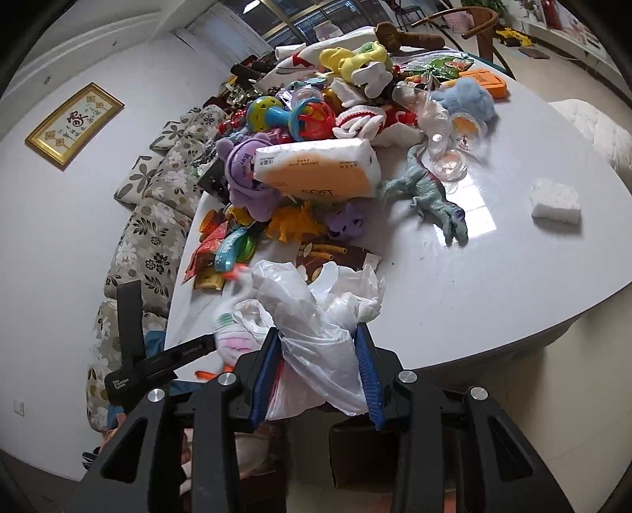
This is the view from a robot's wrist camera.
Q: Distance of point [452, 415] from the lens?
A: I'd estimate 0.062 m.
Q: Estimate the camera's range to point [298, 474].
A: About 0.764 m.
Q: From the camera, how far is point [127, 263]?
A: 1.171 m.
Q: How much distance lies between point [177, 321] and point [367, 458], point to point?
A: Looks like 0.522 m.
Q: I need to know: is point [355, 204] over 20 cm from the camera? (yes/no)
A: Yes.
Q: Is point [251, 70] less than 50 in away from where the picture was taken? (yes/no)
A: Yes.
